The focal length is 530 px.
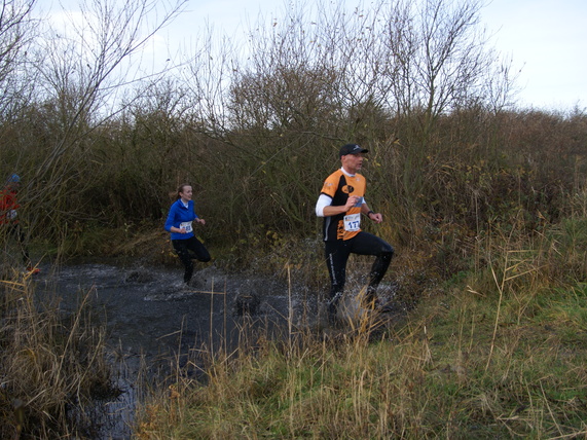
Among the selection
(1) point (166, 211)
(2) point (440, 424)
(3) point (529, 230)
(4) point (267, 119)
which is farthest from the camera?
(1) point (166, 211)

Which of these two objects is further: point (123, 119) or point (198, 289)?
point (123, 119)

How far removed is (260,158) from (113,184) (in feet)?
16.5

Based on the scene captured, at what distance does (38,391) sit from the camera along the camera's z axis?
385 cm

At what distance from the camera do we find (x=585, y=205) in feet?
23.6

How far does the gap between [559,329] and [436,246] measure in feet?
9.07

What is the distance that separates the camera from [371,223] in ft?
28.0

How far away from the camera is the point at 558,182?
30.0 feet

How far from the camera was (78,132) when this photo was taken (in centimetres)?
499

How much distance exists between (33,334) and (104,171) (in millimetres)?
9016

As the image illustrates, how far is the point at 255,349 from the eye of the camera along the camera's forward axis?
16.3ft

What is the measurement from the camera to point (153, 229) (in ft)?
40.4

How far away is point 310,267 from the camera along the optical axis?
8.03m

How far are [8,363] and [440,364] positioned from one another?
3.16 m

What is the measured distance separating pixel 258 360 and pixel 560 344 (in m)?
2.34

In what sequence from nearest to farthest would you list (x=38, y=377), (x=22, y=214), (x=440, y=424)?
(x=440, y=424) → (x=38, y=377) → (x=22, y=214)

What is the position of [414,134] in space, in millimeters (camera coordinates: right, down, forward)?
(2038, -1443, 8851)

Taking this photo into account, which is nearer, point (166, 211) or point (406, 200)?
point (406, 200)

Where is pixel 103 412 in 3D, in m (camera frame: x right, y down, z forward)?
(-1.45, 1.46, 3.98)

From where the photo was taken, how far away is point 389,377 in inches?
121

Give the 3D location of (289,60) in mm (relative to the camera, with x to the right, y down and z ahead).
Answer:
(-71, -2727, 8961)

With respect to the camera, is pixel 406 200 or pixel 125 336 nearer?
pixel 125 336

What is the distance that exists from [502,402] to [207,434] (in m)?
1.73
